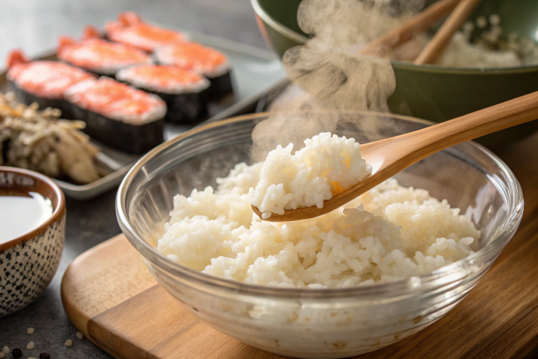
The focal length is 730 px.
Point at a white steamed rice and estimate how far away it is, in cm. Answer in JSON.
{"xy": [315, 242], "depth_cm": 30.0}
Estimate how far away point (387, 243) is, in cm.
29.8
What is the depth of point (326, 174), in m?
0.30
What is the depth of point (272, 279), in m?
0.29
